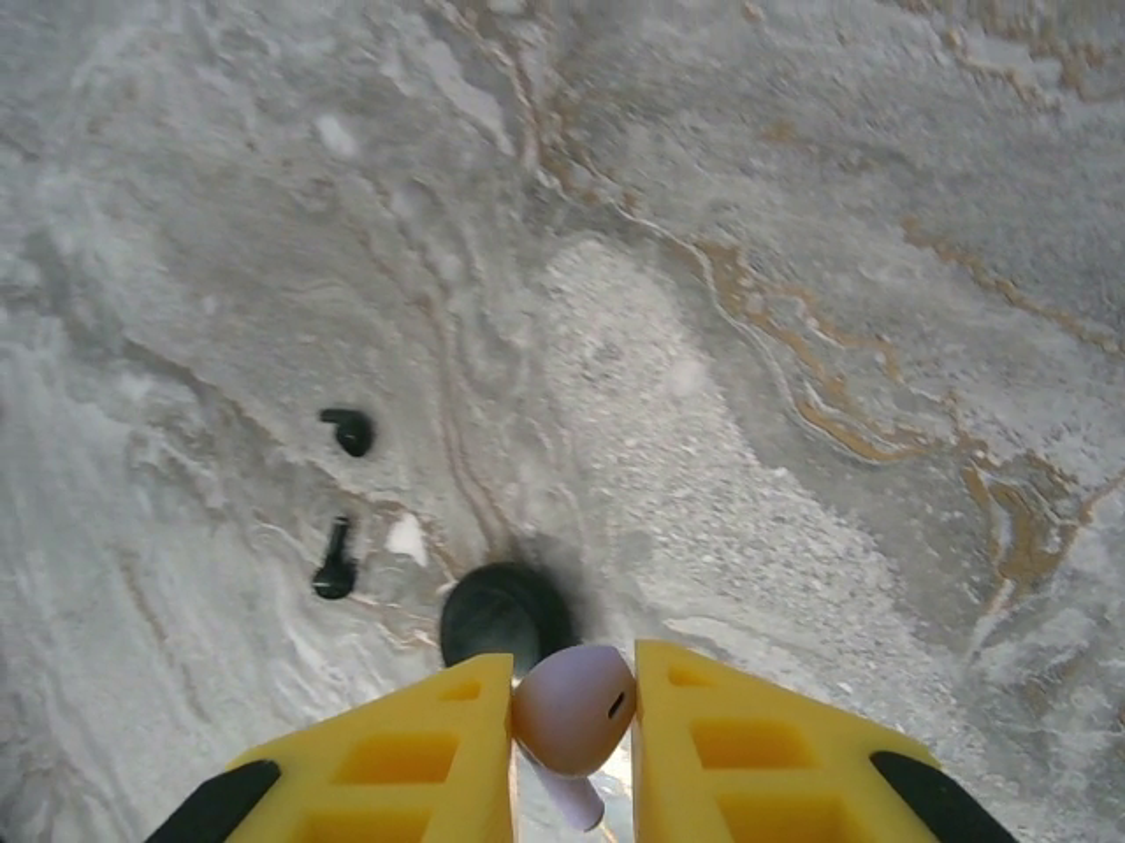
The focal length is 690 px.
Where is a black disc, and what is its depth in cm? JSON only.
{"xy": [505, 606], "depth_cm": 21.6}
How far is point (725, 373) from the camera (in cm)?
20.0
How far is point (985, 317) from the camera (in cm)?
16.6
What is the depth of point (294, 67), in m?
0.319
